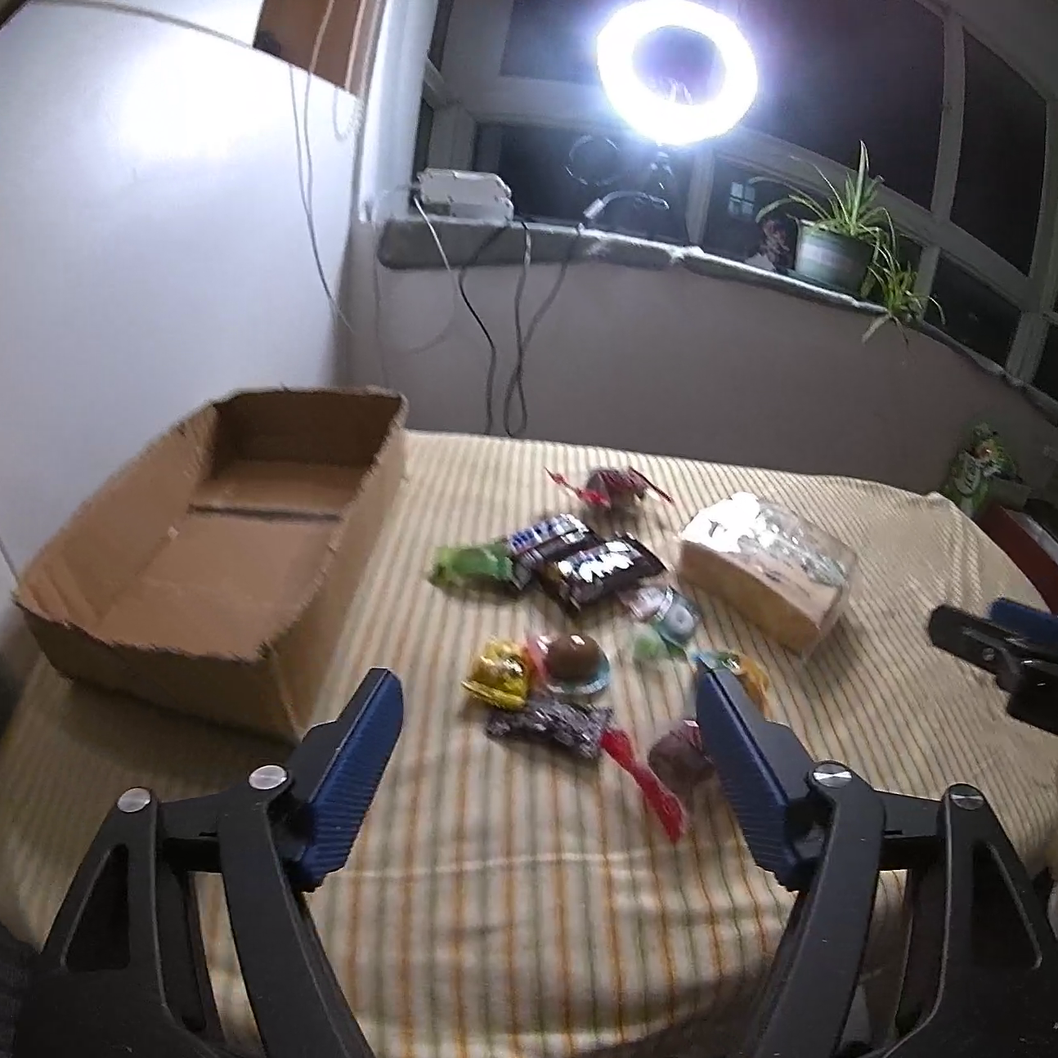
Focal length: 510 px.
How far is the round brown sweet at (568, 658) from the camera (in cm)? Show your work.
Actual size ≈ 2.7 cm
Endpoints: (546, 658), (602, 658)
Apparent size = 602 - 546 = 56 px
Depth = focal length * actual size / apparent size = 510 * 2.7 / 56 = 24.6 cm
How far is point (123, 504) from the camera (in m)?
0.23
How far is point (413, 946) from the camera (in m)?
0.13
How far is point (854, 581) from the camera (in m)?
0.34
